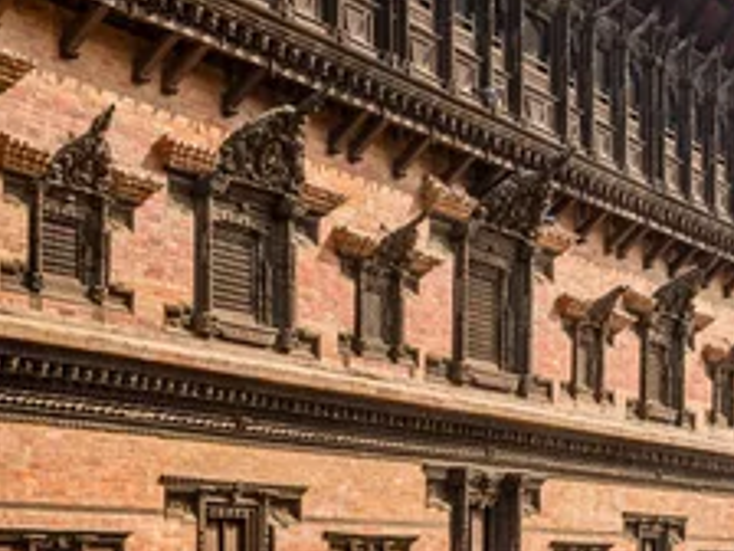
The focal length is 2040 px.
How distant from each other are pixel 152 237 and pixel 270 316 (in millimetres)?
2267

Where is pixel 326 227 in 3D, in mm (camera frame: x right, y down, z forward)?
(-453, -520, 22486)

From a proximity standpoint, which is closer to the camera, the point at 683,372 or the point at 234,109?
the point at 234,109

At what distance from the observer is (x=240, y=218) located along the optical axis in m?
21.0

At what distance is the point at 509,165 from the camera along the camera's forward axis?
25716mm

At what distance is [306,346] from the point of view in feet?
71.9

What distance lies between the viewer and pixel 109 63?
1890 cm

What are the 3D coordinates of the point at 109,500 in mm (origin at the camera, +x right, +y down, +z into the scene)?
(-2342, 2041, 18381)

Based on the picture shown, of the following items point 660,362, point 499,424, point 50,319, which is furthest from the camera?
point 660,362

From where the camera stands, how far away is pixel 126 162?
1913 cm

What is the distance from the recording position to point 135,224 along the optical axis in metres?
19.3

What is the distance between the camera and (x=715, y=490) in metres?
33.0

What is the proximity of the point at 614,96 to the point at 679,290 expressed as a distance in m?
3.61

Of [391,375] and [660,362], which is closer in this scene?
[391,375]

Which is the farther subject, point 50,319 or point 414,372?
point 414,372

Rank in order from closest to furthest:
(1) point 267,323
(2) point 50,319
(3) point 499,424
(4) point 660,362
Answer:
(2) point 50,319, (1) point 267,323, (3) point 499,424, (4) point 660,362

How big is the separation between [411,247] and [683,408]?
9.47 meters

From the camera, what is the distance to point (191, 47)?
1956 centimetres

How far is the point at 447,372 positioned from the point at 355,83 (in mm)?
4335

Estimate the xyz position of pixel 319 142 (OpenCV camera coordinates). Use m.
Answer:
(-0.52, -1.44, 22.35)

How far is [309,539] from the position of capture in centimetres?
2170

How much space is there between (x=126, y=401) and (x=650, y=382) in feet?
45.3

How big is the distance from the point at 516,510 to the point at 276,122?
287 inches
